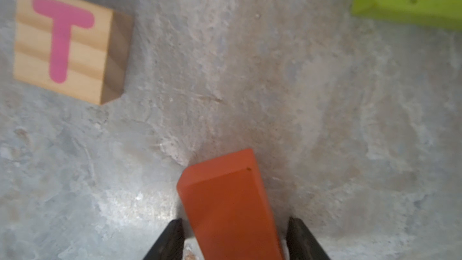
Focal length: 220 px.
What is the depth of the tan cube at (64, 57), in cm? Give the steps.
Real size ≈ 3.0 cm
Edges: (54, 91), (82, 0)
Size in pixels = sqrt((82 - 54)^2 + (91 - 0)^2) = 95 px
Depth = focal length * real size / size in pixels = 220 * 3.0 / 95 = 6.9 cm
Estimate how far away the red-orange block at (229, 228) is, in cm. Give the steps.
Real size ≈ 3.0 cm
Edges: (197, 239), (272, 216)
Size in pixels = sqrt((272 - 197)^2 + (239 - 216)^2) = 78 px
Depth = focal length * real size / size in pixels = 220 * 3.0 / 78 = 8.5 cm
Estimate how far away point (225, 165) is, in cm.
8.2
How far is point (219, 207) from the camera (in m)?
0.08
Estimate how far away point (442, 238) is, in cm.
9.5
